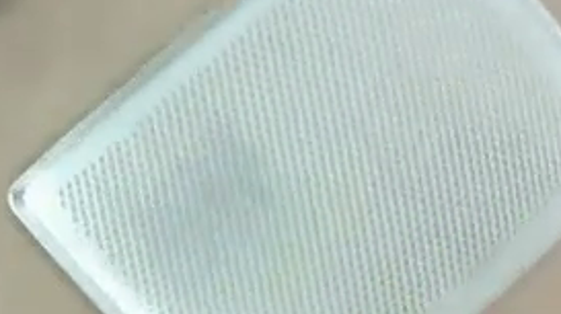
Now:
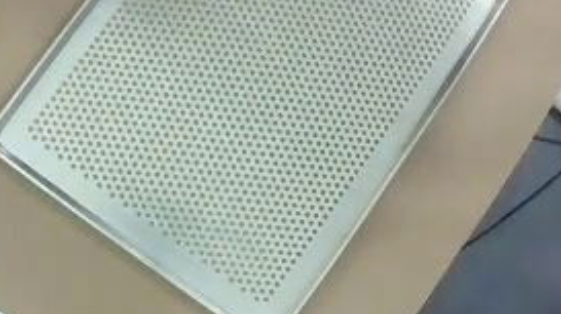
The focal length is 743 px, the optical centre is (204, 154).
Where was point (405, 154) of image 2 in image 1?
[473, 312]
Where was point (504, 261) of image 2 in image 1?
out of view
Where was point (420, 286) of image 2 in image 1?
out of view
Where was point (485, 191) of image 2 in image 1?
out of view
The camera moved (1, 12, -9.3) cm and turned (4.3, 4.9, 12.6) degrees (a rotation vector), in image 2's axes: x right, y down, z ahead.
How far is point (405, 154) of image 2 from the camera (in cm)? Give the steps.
Same point in image 1: (473, 312)
Lens distortion: too large to triangulate
Depth ≈ 64.3 cm
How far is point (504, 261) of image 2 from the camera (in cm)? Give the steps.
Same point in image 1: out of view, so can't triangulate
Depth ≈ 158.3 cm
